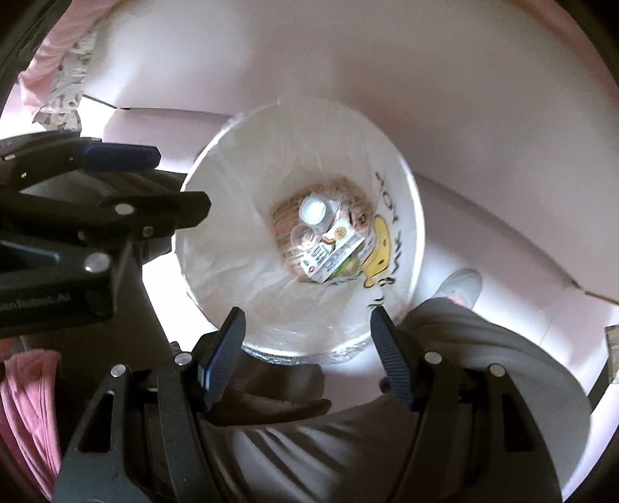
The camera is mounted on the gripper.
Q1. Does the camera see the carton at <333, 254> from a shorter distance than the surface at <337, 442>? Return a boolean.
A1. false

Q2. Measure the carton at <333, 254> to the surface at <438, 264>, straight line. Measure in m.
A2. roughly 0.217 m

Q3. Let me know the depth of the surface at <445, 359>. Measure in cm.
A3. roughly 7.0 cm

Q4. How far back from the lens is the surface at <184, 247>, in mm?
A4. roughly 243 mm

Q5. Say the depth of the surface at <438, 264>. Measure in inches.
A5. roughly 16.7 in

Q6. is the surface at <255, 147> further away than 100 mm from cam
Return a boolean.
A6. true

